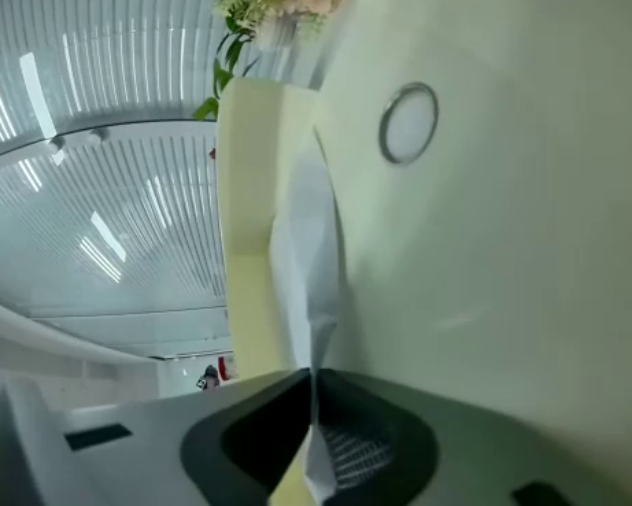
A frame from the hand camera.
Q: What's the distance from my viewpoint to the spot at pixel <129, 205>?
1: 77.6 cm
2: 42.1 cm
3: 22.9 cm
A: 2
Q: Check: the spot at pixel <151, 117> nearer than 10 cm to camera?
1: No
2: Yes
A: 1
Q: From where this photo was taken, how far away is the spot at pixel <129, 288>?
1: 41.8 cm
2: 73.6 cm
A: 2
Q: Depth of the spot at pixel <222, 322> from the viewer?
1: 40.1 cm
2: 77.1 cm
3: 284.9 cm
4: 148.2 cm
A: 4
Q: What's the z-distance of the spot at pixel <155, 192> from the camera?
1: 42.6 cm
2: 10.9 cm
3: 84.1 cm
4: 21.5 cm
A: 1
Q: 280 cm: is the spot at pixel <181, 314> farther than that from the camera?
1: Yes
2: No
A: 2
Q: How far does the camera sit from the spot at pixel <128, 247>?
1: 54.0 cm
2: 90.2 cm
A: 1
Q: how far away is the spot at pixel <129, 288> from the spot at pixel <155, 192>
1: 62.0 cm
2: 30.9 cm
A: 1
